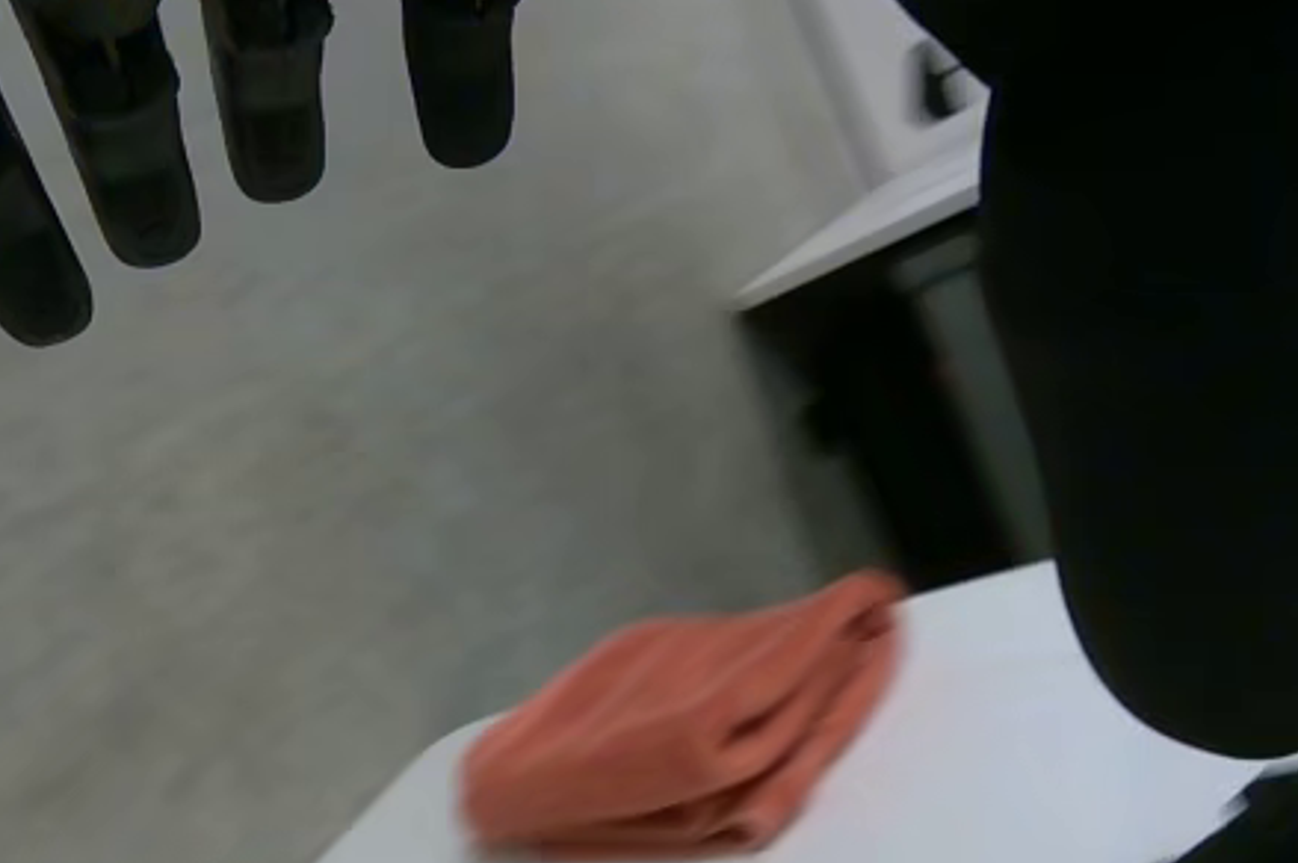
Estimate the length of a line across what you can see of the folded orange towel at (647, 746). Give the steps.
True size ≈ 23.2 cm
Opposite edges: (460, 789), (884, 692)
Size in the image = √((884 - 460)² + (789 - 692)²) = 435 px
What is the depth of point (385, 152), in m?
1.11
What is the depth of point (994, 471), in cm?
169.3
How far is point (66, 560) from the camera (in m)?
0.73
